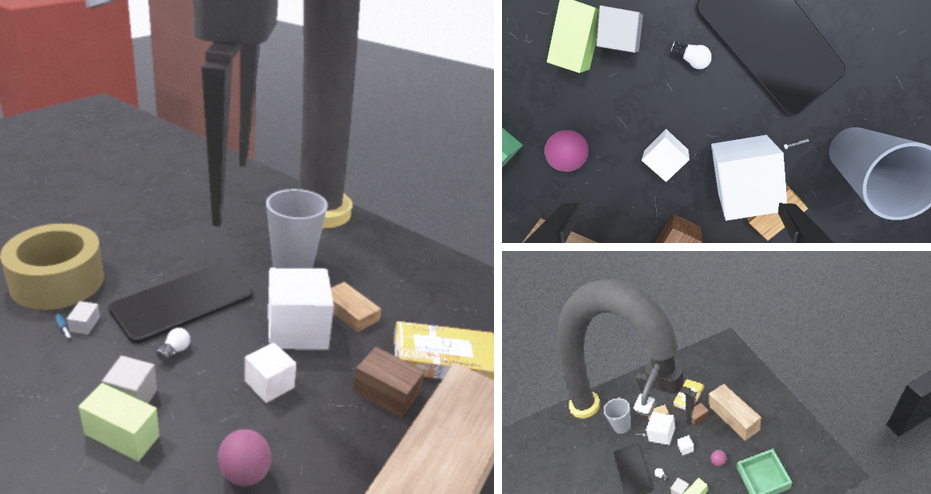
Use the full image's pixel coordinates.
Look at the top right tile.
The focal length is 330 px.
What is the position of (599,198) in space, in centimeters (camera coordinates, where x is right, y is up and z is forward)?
(-13.5, -8.9, 35.9)

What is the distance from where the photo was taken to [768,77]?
340 millimetres

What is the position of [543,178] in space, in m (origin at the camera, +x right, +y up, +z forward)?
(-0.195, -0.064, 0.345)

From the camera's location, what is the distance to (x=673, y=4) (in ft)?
1.048

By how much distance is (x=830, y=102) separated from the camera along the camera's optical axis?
0.363m

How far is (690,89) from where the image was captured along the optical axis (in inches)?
13.44

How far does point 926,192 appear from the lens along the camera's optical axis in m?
0.311

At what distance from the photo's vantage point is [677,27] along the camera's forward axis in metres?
0.325

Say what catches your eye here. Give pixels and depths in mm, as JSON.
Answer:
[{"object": "bulb", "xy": [693, 54], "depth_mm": 313}, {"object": "ball", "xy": [566, 150], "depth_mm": 300}, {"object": "block", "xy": [749, 177], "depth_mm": 307}, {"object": "cube", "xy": [666, 156], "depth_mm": 320}, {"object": "phone", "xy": [770, 34], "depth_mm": 330}]

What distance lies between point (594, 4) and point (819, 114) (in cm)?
25.7

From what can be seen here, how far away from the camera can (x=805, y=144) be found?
372mm

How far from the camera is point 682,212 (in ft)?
1.232
